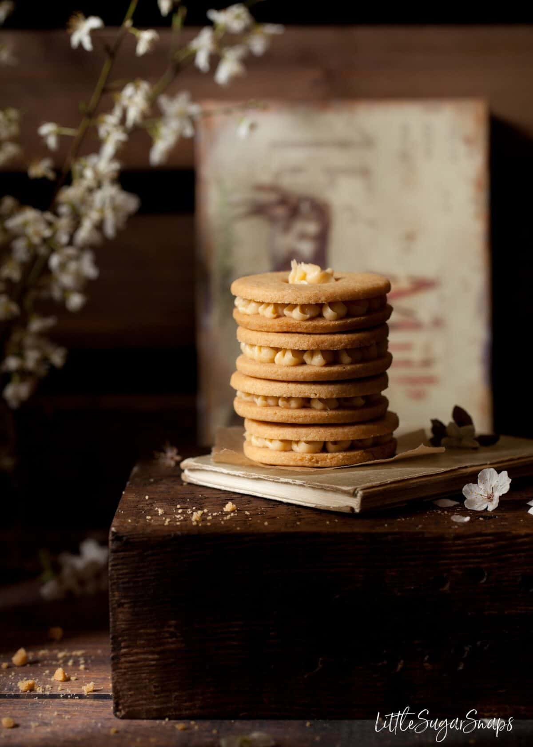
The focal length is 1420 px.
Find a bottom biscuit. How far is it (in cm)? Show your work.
Position in the image: (320, 456)
Opposite edges: (247, 456), (395, 452)
Span in pixels = √((395 - 247)² + (456 - 452)²) = 148 px
Real span ≈ 5.7 cm
Depth = focal length × real span / span in pixels = 1420 × 5.7 / 148 = 54.7 cm
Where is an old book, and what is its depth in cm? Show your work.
Position in the image: (355, 225)
Opposite edges: (199, 126), (489, 329)
Span in pixels = √((489 - 199)² + (329 - 126)²) = 354 px
Real span ≈ 19.0 cm
Depth = focal length × real span / span in pixels = 1420 × 19.0 / 354 = 76.2 cm
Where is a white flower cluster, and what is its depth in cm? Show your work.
Position in the image: (79, 573)
Opposite edges: (44, 598), (107, 551)
Span in pixels = √((107 - 44)² + (598 - 551)²) = 79 px
Real span ≈ 3.9 cm
Depth = focal length × real span / span in pixels = 1420 × 3.9 / 79 = 70.1 cm
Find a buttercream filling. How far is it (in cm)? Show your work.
Position in the image: (310, 309)
Opposite edges: (238, 309), (384, 305)
Span in pixels = √((384 - 238)² + (309 - 305)²) = 146 px
Real span ≈ 5.6 cm
Depth = focal length × real span / span in pixels = 1420 × 5.6 / 146 = 54.5 cm
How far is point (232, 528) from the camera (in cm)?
51.3
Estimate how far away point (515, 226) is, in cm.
78.9
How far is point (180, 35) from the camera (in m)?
0.775
